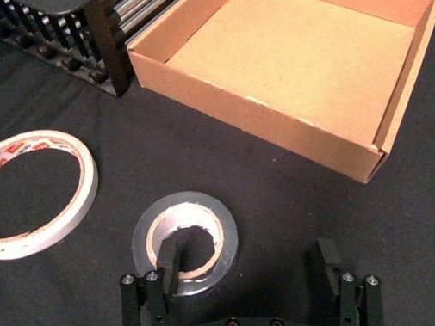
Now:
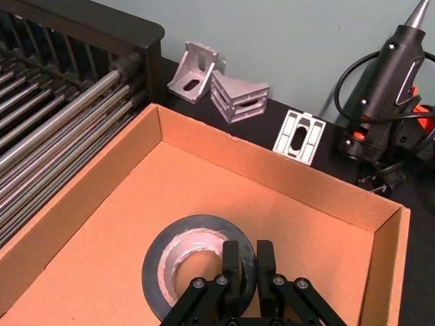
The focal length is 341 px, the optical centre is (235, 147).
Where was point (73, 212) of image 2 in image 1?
[202, 7]
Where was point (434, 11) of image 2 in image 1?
out of view
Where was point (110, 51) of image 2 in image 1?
out of view
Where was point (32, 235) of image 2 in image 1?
[185, 7]
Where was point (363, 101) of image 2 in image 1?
out of view
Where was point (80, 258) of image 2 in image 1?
[208, 38]
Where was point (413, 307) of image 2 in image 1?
out of view
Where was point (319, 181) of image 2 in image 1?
out of view
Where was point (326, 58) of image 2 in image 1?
out of view
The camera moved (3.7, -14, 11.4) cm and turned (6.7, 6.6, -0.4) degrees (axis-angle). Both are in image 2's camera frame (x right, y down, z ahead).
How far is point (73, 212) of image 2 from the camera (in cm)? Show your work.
Match in image 1: (202, 7)
Lens distortion: small
Corrected for the turn = (202, 7) rotated by (-6.7, -6.6, 0.4) degrees = (165, 49)
Parallax in y = 49 - 212 = -163 px
Pixels from centre = 49 - 147 = -98 px
Depth = (focal length * move down - pixels from centre * move ahead) / parallax = (341 * (-14) - (-98) * 11.4) / (-163) = (-4774 - (-1117.2)) / (-163) = -3656.8 / (-163) = 22.4 cm
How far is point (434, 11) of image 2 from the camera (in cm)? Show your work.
Match in image 1: out of view, so can't triangulate
Depth by eye ~ 23.7 cm
